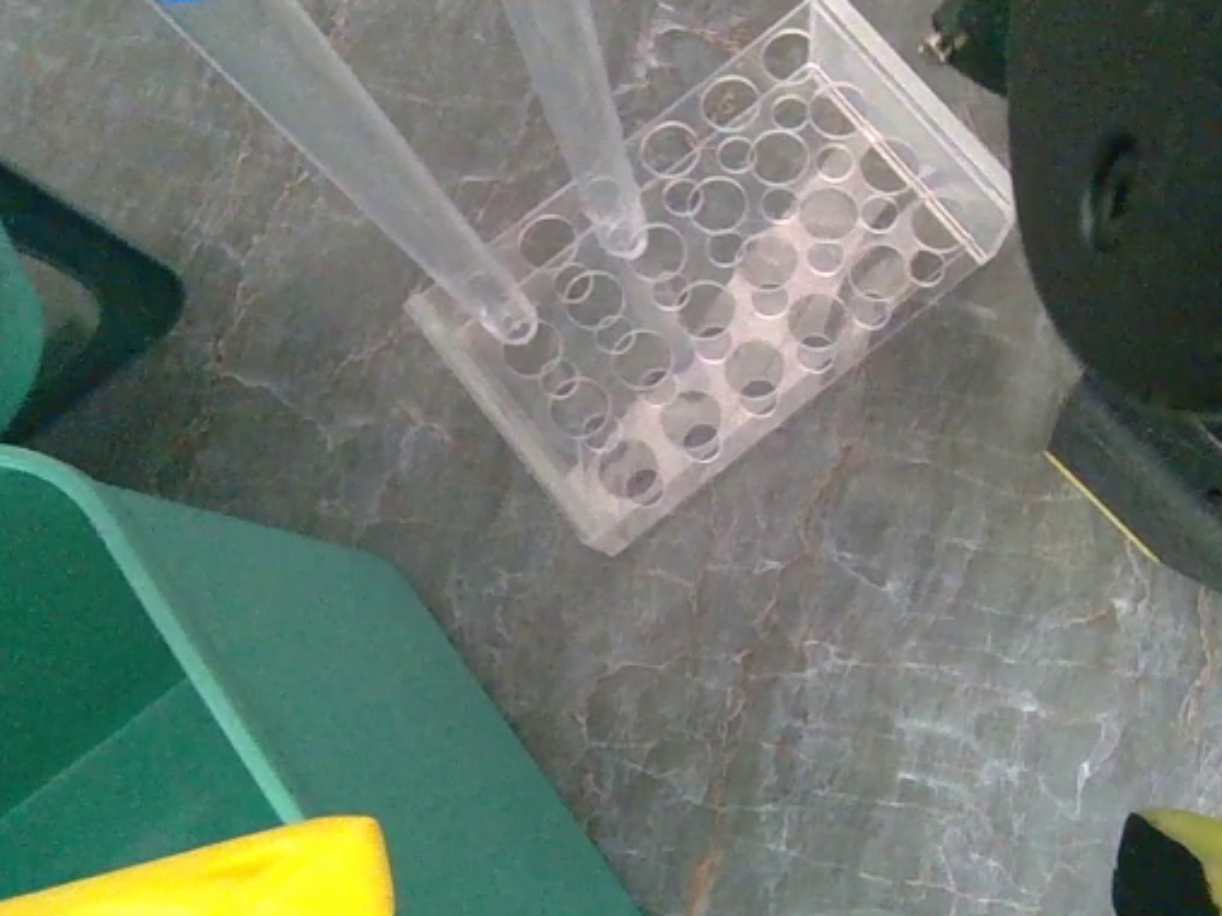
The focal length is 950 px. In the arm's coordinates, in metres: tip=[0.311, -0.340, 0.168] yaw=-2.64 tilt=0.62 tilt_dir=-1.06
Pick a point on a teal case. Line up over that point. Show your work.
Teal case: at (263, 729)
Going straight down, the gripper lands at: (755, 742)
Offset right in the picture ≈ -0.066 m
Offset up in the picture ≈ 0.010 m
Picture right, in the arm's axes = (cos(yaw), sin(yaw)) = (cos(-2.64), sin(-2.64)) = (-0.877, -0.481)
Picture up, in the arm's axes = (-sin(yaw), cos(yaw)) = (0.481, -0.877)
Move = offset right * picture right + offset up * picture up = -0.066 * (-0.877, -0.481) + 0.010 * (0.481, -0.877) = (0.063, 0.023) m
New position = tip + move = (0.311, -0.340) + (0.063, 0.023) = (0.374, -0.317) m
Length of the move = sqrt(0.063^2 + 0.023^2) = 0.067 m
Lined up before moving (within 0.02 m)? 0.067 >= 0.02, so no
